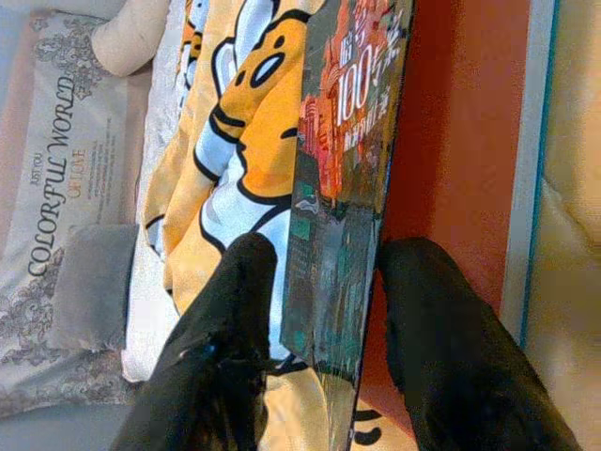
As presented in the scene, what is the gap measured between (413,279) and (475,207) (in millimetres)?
40

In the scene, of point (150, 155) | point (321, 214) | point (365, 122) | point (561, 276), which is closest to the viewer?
point (561, 276)

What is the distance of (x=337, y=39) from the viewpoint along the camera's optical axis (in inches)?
6.41

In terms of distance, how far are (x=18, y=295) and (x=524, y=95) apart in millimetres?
1411

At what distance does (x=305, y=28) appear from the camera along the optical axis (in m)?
0.22

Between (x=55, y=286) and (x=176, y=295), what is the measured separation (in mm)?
975

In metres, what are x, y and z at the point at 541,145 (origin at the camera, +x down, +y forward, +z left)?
(-0.021, 0.101, -0.064)

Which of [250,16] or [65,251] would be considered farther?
[65,251]

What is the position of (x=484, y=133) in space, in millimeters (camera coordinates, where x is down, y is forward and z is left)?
(-26, 112, -54)

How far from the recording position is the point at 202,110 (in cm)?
36.8

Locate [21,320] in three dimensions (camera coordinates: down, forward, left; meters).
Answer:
(0.291, 1.135, 0.837)

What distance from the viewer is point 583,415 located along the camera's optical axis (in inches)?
3.52

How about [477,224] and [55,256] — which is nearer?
[477,224]

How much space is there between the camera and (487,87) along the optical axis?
11.1cm

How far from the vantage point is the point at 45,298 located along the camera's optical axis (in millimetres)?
1163

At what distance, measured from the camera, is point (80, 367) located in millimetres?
1147

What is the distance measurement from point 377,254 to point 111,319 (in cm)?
114.9

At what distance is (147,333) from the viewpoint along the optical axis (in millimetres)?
751

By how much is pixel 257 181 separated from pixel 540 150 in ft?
0.56

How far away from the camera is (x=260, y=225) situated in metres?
0.24

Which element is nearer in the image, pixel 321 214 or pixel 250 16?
pixel 321 214

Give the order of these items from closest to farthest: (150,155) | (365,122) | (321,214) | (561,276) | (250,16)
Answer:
(561,276)
(365,122)
(321,214)
(250,16)
(150,155)
